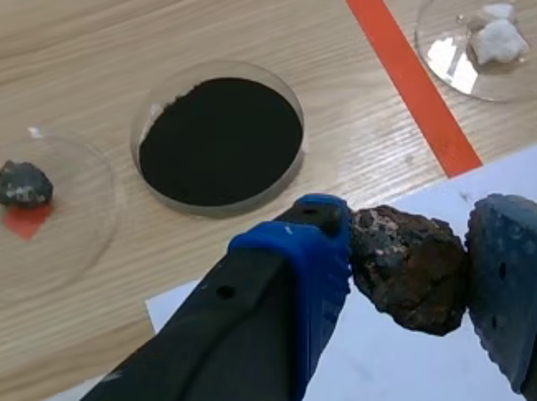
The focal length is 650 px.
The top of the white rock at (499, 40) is 1.5 cm above the table.
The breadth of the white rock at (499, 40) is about 2.8 cm.
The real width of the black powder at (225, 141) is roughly 8.0 cm.
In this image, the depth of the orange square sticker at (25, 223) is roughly 31.5 cm.
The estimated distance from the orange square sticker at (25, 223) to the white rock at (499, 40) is 26.0 cm.
